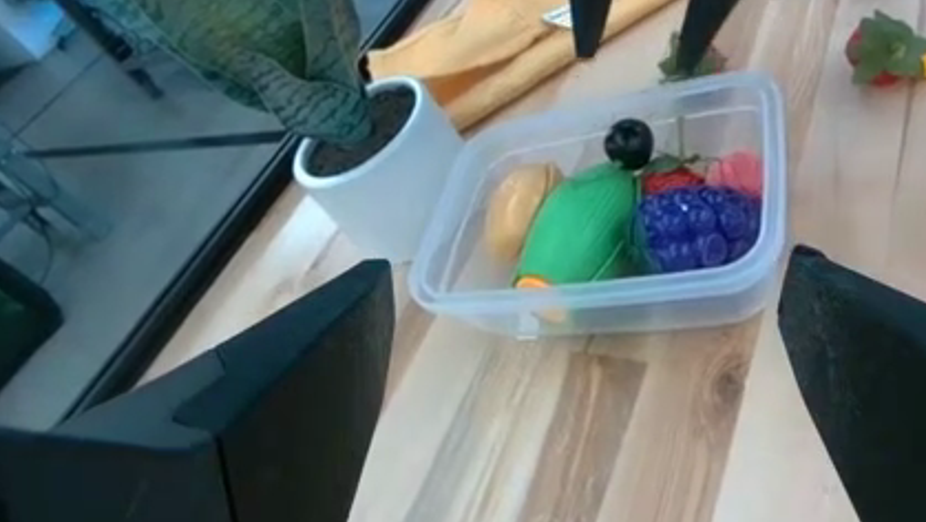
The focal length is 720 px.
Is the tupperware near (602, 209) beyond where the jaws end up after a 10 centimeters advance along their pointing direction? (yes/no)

Yes

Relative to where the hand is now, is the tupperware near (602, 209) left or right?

right

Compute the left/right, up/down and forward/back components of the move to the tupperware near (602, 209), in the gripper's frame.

3.0 centimeters to the right, 7.9 centimeters down and 21.1 centimeters forward

